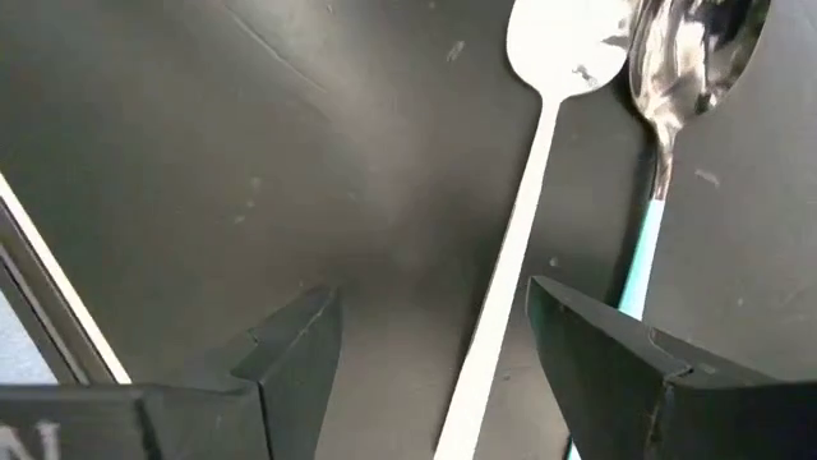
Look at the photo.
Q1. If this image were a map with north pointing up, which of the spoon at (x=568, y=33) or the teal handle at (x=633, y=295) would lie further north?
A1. the spoon

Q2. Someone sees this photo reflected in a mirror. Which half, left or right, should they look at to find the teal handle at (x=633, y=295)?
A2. left

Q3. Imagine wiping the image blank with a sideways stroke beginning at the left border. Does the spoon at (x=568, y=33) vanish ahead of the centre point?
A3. no

